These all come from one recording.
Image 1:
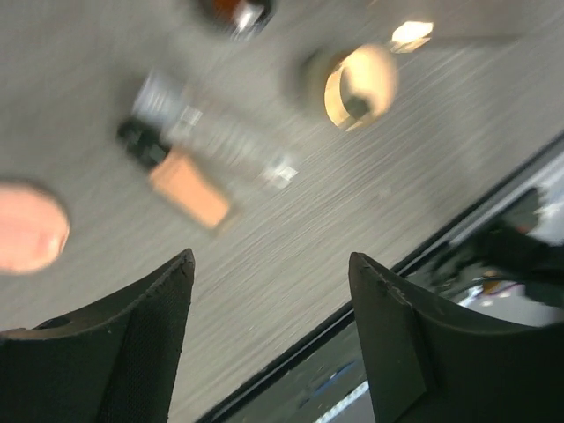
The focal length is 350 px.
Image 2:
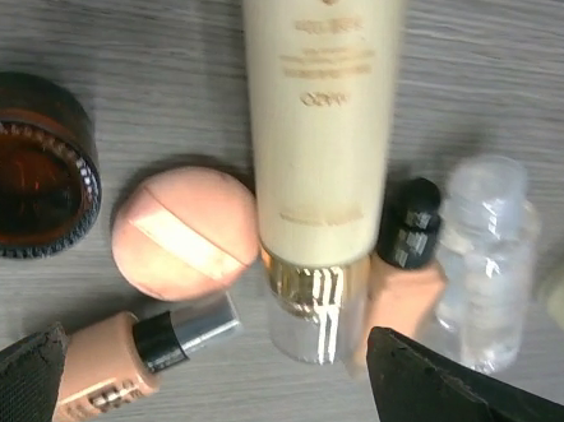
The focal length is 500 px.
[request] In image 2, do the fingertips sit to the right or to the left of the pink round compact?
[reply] Right.
